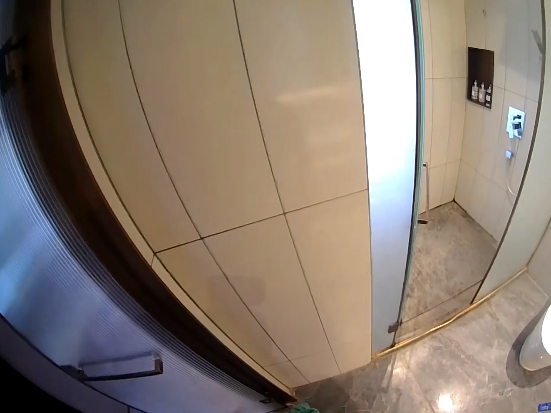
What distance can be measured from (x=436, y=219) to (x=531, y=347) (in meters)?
1.459

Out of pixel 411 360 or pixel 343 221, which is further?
pixel 411 360

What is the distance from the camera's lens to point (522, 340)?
87.2 centimetres

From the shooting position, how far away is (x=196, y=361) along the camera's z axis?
2.164ft

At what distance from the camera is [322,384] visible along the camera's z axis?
4.122 ft

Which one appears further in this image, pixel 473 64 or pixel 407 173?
pixel 473 64

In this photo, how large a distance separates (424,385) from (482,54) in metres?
2.302

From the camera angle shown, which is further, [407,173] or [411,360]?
[411,360]

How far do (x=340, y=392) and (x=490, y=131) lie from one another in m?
2.136

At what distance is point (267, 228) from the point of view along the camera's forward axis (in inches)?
23.04

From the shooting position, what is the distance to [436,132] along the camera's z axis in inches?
67.01

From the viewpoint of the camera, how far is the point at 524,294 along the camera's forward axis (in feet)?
3.616

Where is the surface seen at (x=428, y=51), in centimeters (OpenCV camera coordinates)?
(103.8, -114.9, 135.5)

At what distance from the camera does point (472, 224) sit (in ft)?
5.874

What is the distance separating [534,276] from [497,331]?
0.563 meters

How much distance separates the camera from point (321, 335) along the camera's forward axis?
0.923m

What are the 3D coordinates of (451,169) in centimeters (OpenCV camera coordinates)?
(159.7, -34.9, 192.4)

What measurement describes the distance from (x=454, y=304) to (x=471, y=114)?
1518mm

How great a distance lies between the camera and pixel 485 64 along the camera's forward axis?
116.7 centimetres

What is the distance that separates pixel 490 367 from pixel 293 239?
59.33 inches

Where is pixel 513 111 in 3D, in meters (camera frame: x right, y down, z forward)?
(1.568, -0.676, 1.080)
